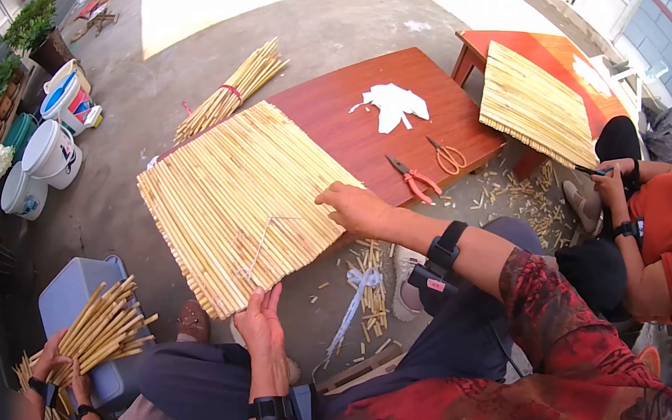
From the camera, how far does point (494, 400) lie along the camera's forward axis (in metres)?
0.170

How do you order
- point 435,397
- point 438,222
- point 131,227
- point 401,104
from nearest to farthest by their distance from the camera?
point 435,397
point 438,222
point 401,104
point 131,227

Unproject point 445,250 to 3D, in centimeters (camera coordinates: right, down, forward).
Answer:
(13.3, 4.7, 32.4)

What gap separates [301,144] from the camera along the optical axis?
2.151 feet

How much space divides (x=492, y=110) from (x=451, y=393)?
27.27 inches

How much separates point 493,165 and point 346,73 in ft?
1.949

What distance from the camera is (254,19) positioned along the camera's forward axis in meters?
1.167

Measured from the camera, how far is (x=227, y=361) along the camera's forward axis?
1.277 feet

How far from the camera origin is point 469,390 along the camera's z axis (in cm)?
20.6

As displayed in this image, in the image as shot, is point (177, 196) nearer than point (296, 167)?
Yes

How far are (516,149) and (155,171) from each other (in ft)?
3.866

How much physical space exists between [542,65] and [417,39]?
60.2 cm

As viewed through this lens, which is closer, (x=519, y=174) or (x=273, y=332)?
(x=273, y=332)

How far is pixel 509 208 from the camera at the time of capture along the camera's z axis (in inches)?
32.96

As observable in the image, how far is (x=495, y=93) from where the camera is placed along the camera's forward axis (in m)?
0.669

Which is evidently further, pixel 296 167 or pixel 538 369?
pixel 296 167

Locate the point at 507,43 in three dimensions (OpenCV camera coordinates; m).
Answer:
(0.647, -0.639, 0.789)

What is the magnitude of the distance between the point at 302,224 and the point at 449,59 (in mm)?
1105

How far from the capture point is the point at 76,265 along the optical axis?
60.1cm

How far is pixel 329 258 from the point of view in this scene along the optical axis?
77.1 centimetres

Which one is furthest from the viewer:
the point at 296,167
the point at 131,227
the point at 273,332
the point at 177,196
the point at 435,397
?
the point at 131,227

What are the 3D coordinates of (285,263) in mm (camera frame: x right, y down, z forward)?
(-88, 93, 479)

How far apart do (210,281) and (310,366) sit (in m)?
0.403
